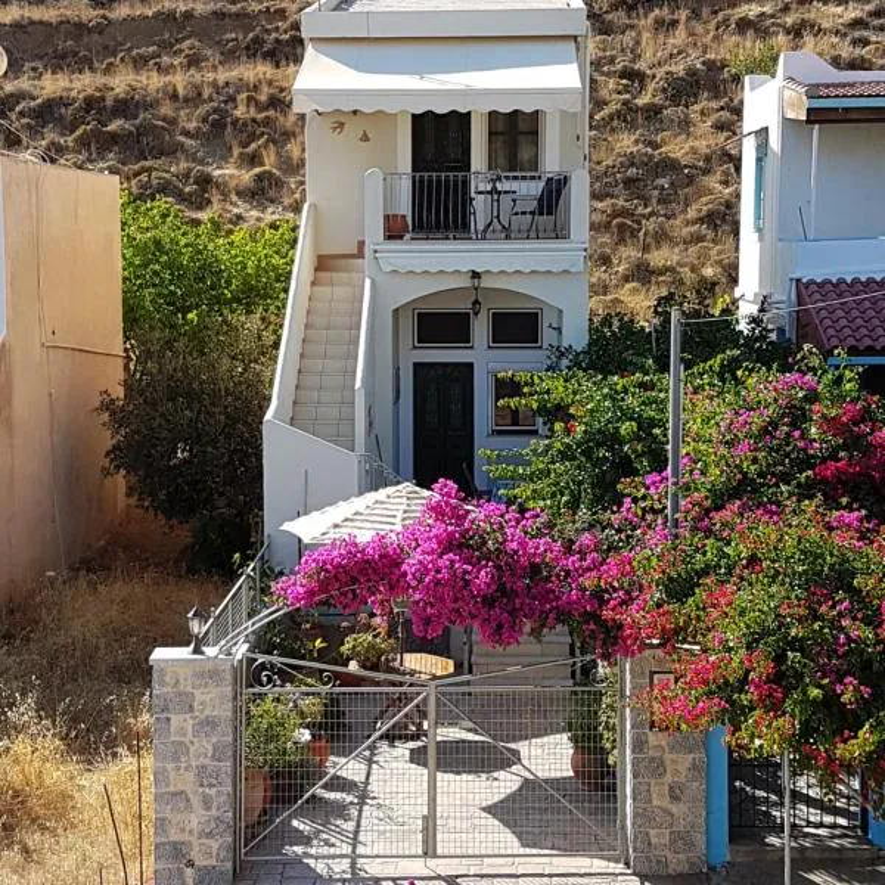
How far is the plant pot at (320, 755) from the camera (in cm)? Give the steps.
Edge pixels: (319, 736), (319, 769)
Actual size ~ 31.2 cm
Size in pixels = 769 - 736 = 33 px
Focal length ~ 1390 px
Depth = focal length * actual size / size in pixels = 1390 * 31.2 / 33 = 1314.2 cm
